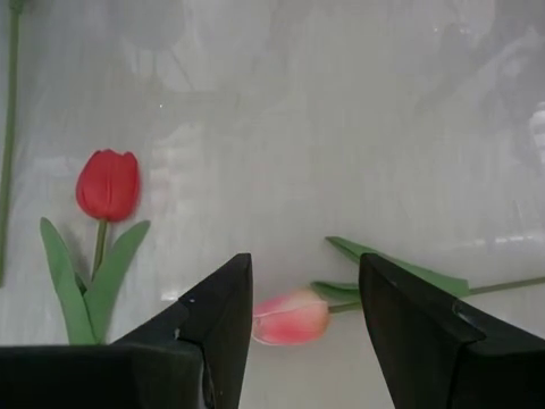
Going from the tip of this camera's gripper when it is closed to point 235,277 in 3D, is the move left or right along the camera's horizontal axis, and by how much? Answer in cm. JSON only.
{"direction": "left", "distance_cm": 1.9}

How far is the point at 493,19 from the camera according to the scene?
1.037ft

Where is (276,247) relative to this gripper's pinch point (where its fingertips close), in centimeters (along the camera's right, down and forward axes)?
(-0.8, 0.9, 14.0)

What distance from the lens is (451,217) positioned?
0.269 meters

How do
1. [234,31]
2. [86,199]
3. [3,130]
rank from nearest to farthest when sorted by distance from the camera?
1. [86,199]
2. [3,130]
3. [234,31]

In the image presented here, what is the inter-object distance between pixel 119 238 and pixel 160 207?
0.032 meters

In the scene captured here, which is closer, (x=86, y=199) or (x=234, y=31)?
(x=86, y=199)

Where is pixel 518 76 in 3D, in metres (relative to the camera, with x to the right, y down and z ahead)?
(0.205, -0.107, 0.306)

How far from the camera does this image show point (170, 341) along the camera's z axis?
5.9 cm

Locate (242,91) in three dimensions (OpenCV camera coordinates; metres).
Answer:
(-0.022, -0.083, 0.272)

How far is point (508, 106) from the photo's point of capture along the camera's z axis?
29.8cm

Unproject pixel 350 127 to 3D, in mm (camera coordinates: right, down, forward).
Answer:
(58, -57, 276)

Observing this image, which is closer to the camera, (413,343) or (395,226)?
(413,343)

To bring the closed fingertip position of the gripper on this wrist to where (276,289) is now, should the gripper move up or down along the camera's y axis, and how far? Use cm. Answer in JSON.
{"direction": "down", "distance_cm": 3.6}

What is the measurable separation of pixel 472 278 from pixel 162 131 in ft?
0.797

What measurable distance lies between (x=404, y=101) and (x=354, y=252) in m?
0.128

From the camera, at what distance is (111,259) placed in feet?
0.742

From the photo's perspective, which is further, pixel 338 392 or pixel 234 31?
pixel 234 31

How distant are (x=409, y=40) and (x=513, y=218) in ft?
0.534

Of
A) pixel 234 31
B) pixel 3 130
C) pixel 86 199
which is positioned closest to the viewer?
pixel 86 199

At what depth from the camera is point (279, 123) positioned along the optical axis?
0.886 ft

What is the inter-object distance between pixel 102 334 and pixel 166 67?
18.7cm

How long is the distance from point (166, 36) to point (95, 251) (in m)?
0.164

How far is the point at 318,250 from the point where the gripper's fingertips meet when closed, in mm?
144

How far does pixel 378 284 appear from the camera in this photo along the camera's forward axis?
89 millimetres

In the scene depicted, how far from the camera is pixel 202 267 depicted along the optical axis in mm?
240

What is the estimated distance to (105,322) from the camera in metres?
0.221
